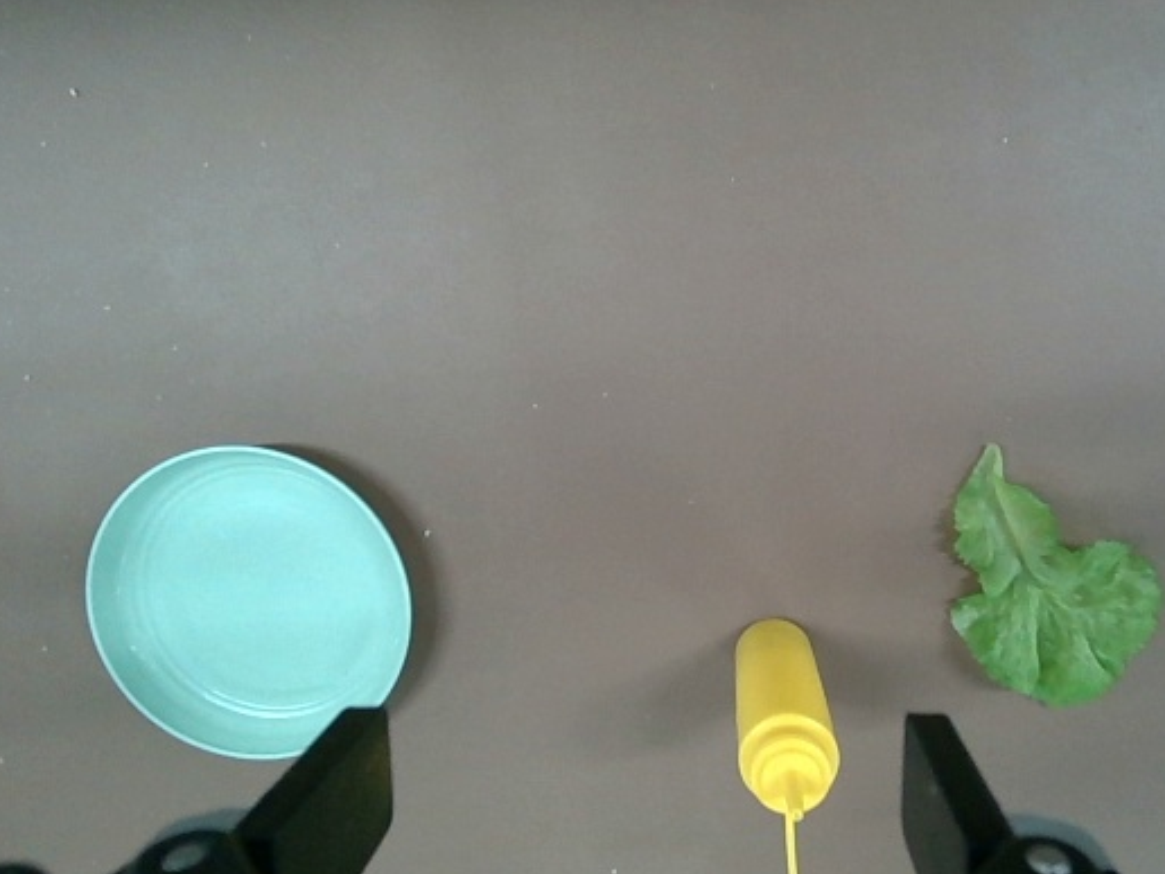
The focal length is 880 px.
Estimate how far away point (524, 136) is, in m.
0.507
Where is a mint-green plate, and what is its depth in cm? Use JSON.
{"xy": [242, 597], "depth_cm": 54.3}
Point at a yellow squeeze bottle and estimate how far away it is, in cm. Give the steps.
Location: (784, 719)
Endpoints: (739, 772), (838, 766)
Span in pixels = √((838 − 739)² + (772 − 766)²) = 99 px
True span ≈ 4.7 cm
Depth = focal length × true span / span in pixels = 880 × 4.7 / 99 = 41.8 cm
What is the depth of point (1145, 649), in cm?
54.5
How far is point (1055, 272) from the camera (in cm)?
51.3
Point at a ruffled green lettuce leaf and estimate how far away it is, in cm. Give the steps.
Location: (1053, 601)
Endpoints: (953, 531), (1128, 663)
Span in pixels = √((1128 − 953)² + (663 − 531)²) = 219 px
True span ≈ 14.1 cm
Depth = focal length × true span / span in pixels = 880 × 14.1 / 219 = 56.7 cm
